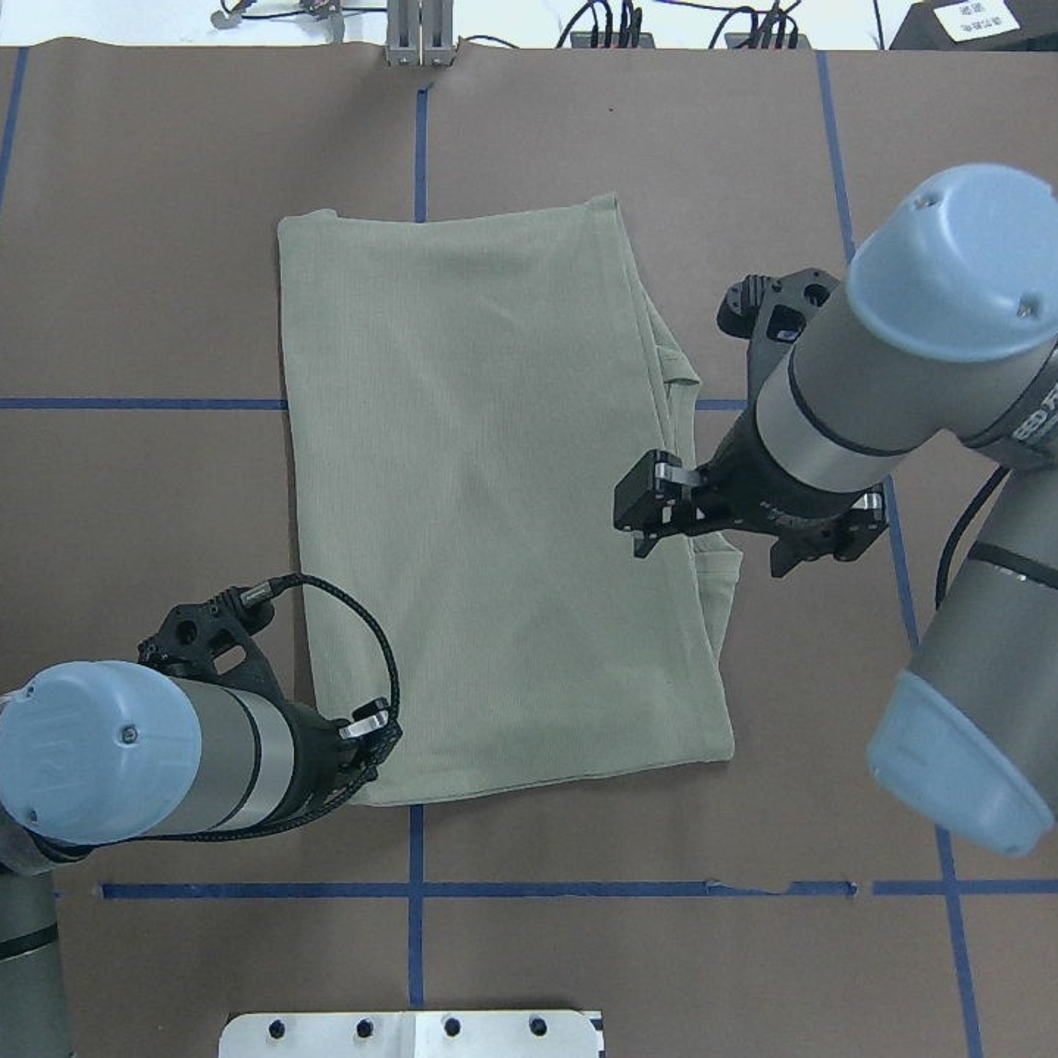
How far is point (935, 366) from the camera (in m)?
0.401
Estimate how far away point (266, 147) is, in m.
0.991
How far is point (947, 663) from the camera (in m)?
0.422
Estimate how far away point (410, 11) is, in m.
0.964
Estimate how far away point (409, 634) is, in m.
0.815
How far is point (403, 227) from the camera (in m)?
0.942
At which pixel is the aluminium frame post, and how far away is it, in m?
(419, 33), 0.991 m
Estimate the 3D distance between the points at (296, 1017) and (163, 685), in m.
0.375
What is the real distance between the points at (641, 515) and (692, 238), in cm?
46.4
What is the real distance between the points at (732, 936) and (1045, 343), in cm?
51.5
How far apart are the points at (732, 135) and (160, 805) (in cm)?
86.0
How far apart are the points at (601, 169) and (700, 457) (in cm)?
31.0
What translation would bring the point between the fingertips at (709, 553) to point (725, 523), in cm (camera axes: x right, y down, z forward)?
-1.3, -1.9, -8.6
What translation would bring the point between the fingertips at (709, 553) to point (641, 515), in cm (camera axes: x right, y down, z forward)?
-5.8, -2.4, -6.9
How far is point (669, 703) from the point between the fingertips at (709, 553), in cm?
16.3
